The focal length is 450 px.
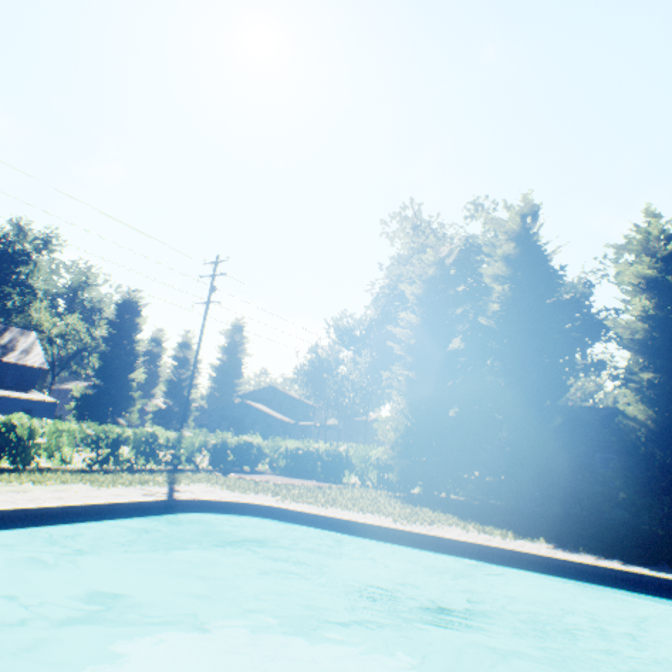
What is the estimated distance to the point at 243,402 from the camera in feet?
223

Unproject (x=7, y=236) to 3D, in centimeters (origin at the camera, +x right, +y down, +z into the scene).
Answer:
(-4532, -1420, 6595)

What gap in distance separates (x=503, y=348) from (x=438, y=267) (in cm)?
636

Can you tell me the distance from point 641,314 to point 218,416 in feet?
197

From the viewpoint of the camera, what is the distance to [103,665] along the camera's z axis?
10.8 metres

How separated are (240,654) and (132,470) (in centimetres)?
1103

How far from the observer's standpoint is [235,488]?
17644 mm

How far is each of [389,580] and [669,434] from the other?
11.5 metres

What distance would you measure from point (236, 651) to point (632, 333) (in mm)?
16829

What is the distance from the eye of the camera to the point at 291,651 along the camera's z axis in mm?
11642

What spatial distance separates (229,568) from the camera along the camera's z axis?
14187 millimetres

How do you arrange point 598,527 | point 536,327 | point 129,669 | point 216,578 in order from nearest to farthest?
point 129,669 < point 216,578 < point 598,527 < point 536,327

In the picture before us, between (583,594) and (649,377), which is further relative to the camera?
(649,377)

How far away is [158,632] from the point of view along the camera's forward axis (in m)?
12.7

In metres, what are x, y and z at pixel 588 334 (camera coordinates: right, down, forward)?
(22.74, -0.20, 39.18)

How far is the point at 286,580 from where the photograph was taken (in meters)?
13.5

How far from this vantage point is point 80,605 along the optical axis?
38.8 feet

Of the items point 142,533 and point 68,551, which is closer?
point 68,551

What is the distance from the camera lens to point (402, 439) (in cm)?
2035

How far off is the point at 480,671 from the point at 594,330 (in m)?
35.4

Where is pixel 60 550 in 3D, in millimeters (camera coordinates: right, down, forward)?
(-6204, 4808, 11419)

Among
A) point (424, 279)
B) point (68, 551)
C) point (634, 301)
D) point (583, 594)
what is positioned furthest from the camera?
point (424, 279)

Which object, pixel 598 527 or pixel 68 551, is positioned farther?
pixel 598 527
